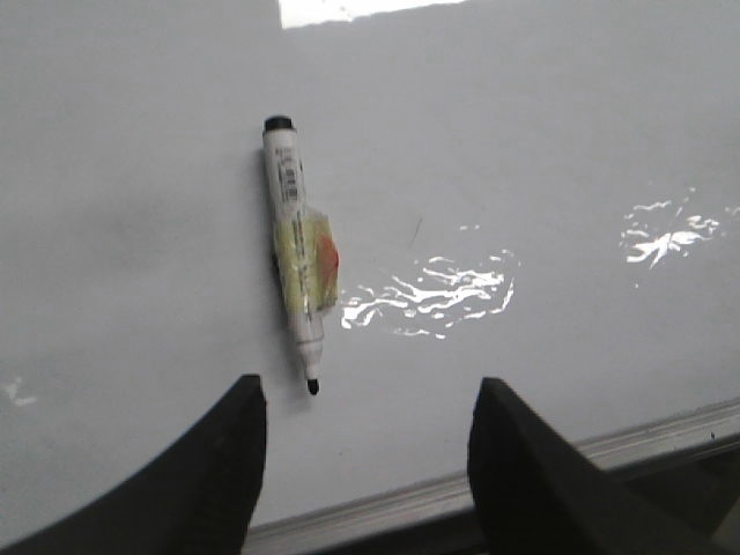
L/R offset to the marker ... 27mm left
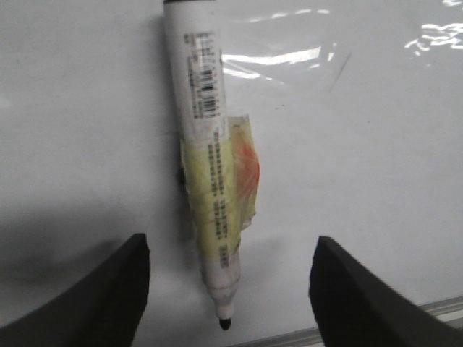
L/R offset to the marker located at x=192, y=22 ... 11mm left
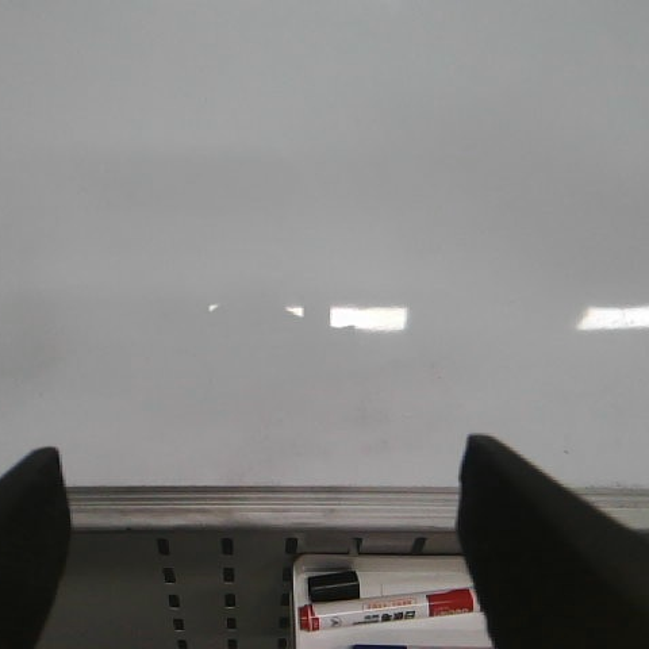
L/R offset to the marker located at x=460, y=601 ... 120mm right
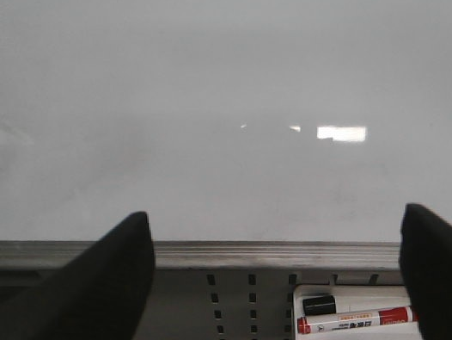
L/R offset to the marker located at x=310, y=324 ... 32mm right
